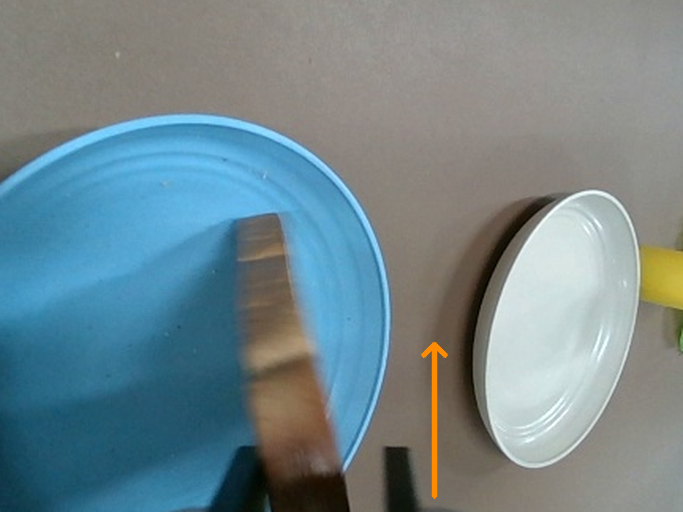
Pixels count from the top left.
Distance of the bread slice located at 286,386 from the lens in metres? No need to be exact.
0.16 meters
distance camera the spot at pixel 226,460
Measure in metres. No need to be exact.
0.28 meters
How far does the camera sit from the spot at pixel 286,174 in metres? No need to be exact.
0.26 meters
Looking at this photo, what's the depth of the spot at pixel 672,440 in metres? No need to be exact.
0.68 meters
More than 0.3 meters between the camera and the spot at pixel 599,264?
yes
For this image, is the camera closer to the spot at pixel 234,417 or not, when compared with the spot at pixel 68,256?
no
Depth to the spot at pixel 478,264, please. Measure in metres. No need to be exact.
0.39 meters
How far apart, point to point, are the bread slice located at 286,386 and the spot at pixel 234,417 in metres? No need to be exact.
0.13 meters
